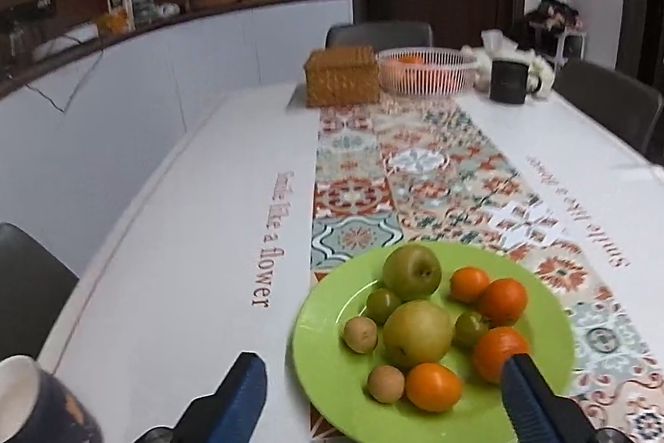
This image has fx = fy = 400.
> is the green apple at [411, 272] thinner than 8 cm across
yes
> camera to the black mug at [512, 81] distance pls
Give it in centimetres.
79.0 cm
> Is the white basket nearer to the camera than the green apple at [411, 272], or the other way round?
the green apple
